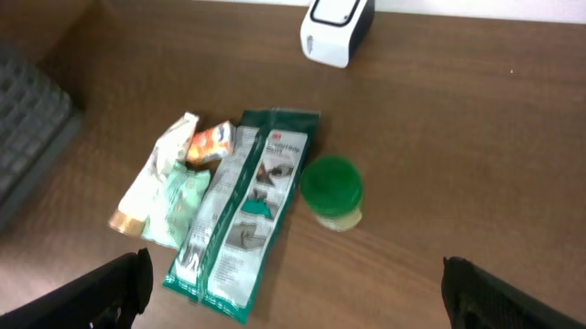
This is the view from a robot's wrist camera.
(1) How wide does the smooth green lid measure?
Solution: roughly 6.2 cm
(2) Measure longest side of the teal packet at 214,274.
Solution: 29.7 cm, roughly.
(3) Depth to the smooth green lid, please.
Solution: Depth: 31.5 cm.
